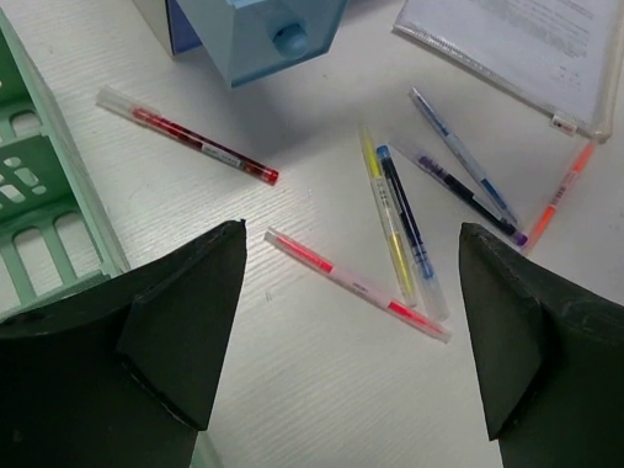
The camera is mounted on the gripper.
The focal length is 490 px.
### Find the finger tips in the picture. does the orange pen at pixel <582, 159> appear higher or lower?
The orange pen at pixel <582, 159> is higher in the picture.

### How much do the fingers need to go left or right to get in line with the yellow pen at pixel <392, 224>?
Looks like 2.3 cm to the right.

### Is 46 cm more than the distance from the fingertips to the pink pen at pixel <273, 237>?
yes

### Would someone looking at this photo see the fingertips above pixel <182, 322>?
Yes.

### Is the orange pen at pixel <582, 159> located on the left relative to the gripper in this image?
no

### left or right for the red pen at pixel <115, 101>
Left.

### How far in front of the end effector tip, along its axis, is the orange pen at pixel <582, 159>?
22.3 cm forward.

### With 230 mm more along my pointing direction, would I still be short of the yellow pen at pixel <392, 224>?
no

